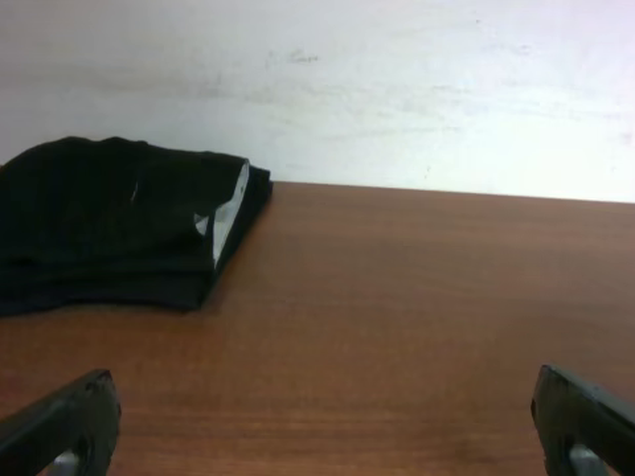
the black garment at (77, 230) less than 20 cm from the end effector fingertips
no
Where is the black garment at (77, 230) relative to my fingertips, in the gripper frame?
22.7 cm to the left, 9.0 cm down, 27.7 cm forward
